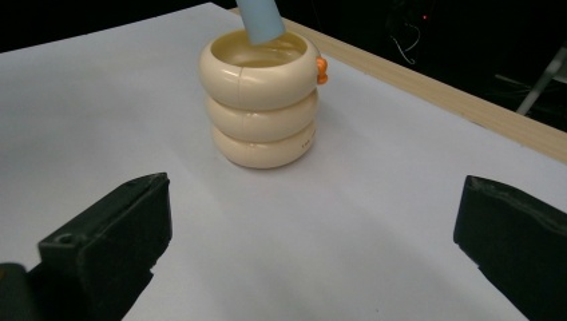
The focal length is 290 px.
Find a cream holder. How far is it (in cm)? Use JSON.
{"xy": [261, 78], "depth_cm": 20.8}
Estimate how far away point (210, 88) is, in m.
0.223
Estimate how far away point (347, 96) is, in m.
0.360
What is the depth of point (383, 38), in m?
1.346
